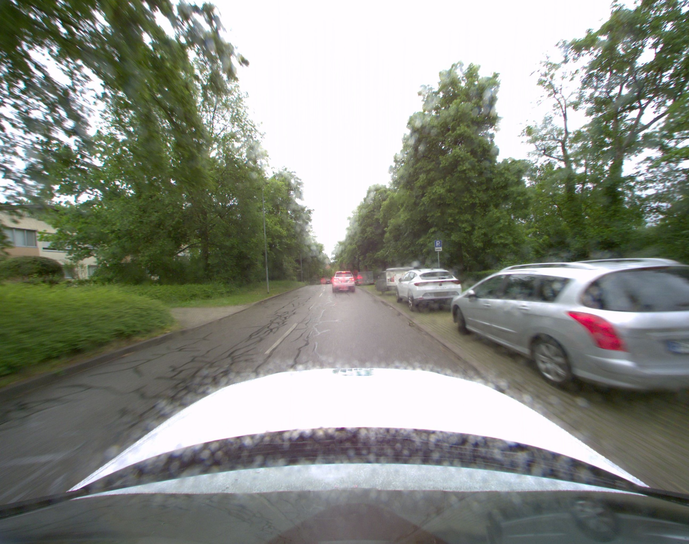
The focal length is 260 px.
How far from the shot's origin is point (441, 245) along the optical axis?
613 inches

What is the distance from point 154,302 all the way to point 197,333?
202cm

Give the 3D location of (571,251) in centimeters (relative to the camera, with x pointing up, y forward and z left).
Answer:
(125, 1754, -1513)

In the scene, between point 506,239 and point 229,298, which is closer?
point 506,239

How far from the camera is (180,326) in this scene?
8.14 meters

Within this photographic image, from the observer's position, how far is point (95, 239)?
679 inches

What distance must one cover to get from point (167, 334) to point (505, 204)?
60.6ft

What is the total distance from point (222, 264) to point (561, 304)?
1758 cm

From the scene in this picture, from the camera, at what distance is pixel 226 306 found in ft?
45.2

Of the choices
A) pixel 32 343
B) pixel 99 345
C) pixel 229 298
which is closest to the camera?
pixel 32 343

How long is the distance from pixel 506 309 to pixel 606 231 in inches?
767

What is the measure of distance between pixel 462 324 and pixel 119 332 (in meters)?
7.91

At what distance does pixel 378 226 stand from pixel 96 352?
3886 cm

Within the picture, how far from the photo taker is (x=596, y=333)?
2760 mm

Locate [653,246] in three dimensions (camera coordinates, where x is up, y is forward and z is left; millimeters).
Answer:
(1442, 15801, -18627)

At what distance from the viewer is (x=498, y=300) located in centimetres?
437

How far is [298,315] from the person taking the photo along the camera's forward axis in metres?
9.28

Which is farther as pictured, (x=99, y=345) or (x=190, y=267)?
(x=190, y=267)

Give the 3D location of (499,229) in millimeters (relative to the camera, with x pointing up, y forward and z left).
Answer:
(2341, 15027, -8754)

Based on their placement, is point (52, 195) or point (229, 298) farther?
point (229, 298)

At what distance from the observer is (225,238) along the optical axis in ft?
65.2

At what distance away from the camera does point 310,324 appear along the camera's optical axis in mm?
7539

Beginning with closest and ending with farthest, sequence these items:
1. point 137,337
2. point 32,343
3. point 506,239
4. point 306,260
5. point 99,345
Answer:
point 32,343 < point 99,345 < point 137,337 < point 506,239 < point 306,260
